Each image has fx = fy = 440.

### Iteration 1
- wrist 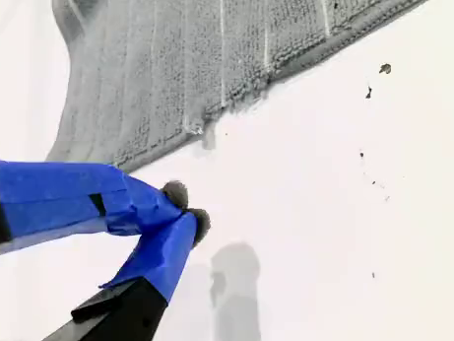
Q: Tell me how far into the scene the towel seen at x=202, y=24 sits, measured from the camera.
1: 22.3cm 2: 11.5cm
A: 1
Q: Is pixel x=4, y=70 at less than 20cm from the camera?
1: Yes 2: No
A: 2
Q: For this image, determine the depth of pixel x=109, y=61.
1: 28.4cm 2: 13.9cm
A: 1
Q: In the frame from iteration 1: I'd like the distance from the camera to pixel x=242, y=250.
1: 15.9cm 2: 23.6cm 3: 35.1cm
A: 1

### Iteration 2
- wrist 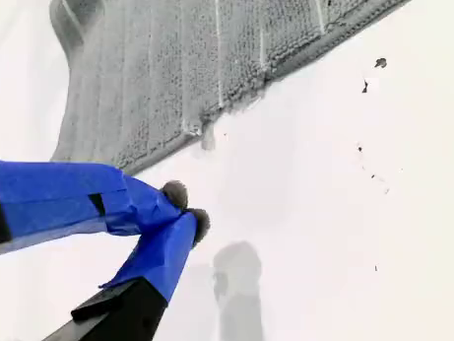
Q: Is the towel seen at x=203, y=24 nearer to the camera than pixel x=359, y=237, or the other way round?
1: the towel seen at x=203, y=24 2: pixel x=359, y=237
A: 2

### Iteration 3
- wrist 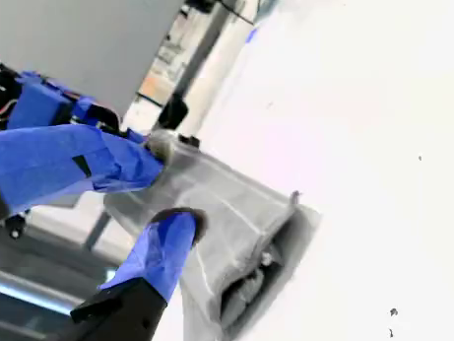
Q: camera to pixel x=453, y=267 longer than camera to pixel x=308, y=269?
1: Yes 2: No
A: 2
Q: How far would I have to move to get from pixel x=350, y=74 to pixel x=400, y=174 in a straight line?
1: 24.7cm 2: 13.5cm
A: 2
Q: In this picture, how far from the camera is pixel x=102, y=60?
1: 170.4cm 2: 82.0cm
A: 2
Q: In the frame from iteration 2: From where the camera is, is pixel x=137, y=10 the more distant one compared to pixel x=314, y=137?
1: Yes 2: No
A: 1

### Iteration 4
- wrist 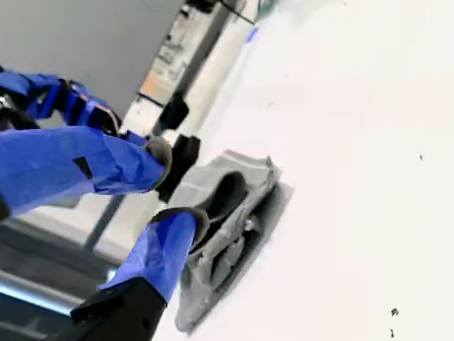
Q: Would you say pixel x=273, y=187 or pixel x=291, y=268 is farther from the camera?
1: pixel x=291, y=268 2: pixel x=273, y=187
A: 2
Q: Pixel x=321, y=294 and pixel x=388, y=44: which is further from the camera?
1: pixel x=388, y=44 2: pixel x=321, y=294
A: 1
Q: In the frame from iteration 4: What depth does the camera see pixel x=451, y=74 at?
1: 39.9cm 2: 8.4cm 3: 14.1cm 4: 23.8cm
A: 4
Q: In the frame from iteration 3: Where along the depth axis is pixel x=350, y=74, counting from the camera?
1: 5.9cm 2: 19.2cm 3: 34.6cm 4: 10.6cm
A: 3
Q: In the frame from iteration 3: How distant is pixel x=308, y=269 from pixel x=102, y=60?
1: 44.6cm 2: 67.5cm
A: 2
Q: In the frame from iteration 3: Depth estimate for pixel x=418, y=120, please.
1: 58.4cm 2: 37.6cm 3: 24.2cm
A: 3
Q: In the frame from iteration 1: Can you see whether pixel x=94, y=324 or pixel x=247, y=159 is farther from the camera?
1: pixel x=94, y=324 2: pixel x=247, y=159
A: 2
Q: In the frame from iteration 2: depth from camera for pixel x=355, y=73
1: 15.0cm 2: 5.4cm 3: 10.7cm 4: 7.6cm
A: 1
